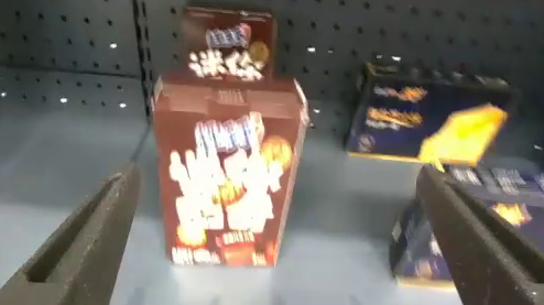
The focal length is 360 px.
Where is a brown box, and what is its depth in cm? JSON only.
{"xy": [229, 123], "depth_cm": 21.7}
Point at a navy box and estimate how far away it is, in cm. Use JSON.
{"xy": [430, 118], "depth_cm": 42.3}
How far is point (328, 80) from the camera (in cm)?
42.4
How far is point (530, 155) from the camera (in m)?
0.484
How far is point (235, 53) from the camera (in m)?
0.352
